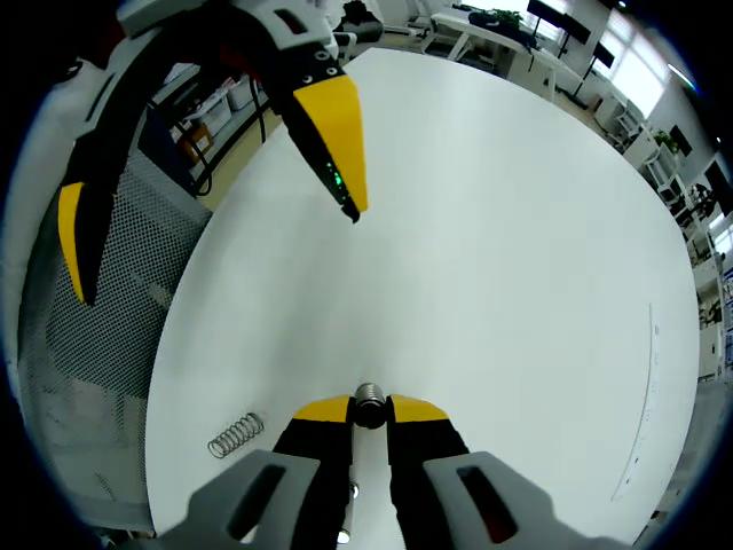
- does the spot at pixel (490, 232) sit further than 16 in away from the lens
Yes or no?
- no
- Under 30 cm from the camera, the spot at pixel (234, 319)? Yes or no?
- yes
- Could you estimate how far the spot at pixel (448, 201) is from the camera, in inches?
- Roughly 7.9 in.
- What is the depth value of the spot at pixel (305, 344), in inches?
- It's about 6.3 in away.
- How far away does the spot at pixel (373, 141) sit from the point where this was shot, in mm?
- It's about 225 mm away.
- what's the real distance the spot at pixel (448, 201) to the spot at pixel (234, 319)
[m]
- About 0.205 m, straight-line.
